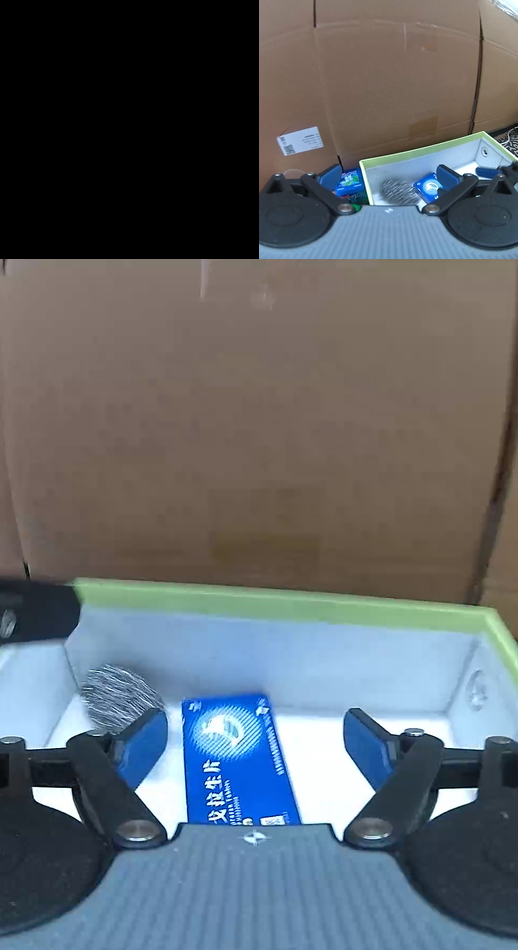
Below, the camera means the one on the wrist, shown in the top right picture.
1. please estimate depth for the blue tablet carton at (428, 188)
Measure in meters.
About 0.261 meters.
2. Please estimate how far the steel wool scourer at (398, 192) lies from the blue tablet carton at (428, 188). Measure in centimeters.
About 5.8 centimeters.
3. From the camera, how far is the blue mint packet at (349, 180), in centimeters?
About 24.9 centimeters.
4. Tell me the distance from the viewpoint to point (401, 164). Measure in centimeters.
About 26.1 centimeters.
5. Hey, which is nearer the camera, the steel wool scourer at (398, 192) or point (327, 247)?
Point (327, 247).
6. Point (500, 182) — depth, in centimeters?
About 6.8 centimeters.
